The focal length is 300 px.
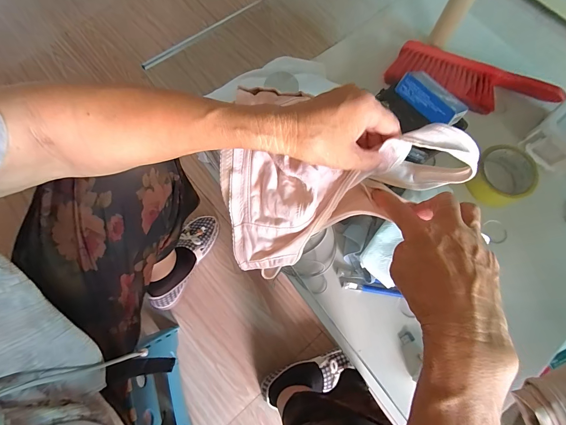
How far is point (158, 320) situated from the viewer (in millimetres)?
753

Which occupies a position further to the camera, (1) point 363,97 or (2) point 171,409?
(2) point 171,409

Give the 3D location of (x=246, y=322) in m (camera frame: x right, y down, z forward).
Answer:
(-0.088, 0.264, 0.714)

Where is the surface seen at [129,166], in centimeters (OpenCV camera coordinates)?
(-15.3, -4.6, 30.0)

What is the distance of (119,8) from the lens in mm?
1006

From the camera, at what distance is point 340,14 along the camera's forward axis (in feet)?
3.188

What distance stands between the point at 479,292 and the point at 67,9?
4.891ft

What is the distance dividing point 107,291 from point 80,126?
8.25 inches

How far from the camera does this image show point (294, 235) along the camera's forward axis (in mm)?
305

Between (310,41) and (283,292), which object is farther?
(310,41)

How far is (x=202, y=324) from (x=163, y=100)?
584 millimetres

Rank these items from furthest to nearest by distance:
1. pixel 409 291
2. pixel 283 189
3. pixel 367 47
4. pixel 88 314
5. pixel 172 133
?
pixel 367 47 > pixel 88 314 > pixel 283 189 > pixel 172 133 > pixel 409 291

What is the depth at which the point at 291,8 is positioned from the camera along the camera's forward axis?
0.941 meters

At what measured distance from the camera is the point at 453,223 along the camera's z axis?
0.250 m

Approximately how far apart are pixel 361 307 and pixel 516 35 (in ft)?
4.106

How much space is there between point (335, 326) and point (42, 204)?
415mm

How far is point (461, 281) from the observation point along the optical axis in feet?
0.706

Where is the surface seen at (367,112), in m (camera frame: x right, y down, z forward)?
(0.073, -0.086, 0.256)

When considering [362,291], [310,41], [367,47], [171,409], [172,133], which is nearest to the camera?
[172,133]

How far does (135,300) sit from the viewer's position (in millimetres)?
410

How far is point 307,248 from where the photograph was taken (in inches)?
19.43

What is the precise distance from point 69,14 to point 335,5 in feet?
3.023
